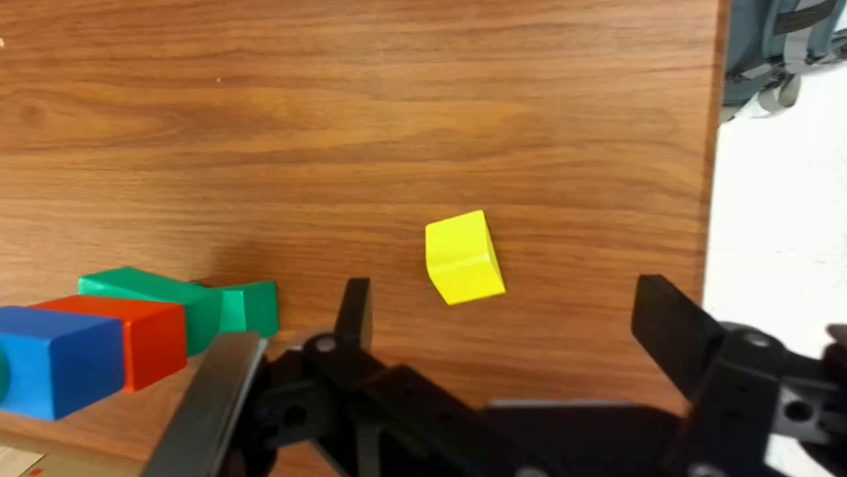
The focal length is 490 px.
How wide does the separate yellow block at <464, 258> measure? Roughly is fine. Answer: Approximately 3 centimeters.
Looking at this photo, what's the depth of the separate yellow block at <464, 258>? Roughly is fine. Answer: Maybe 21 centimeters.
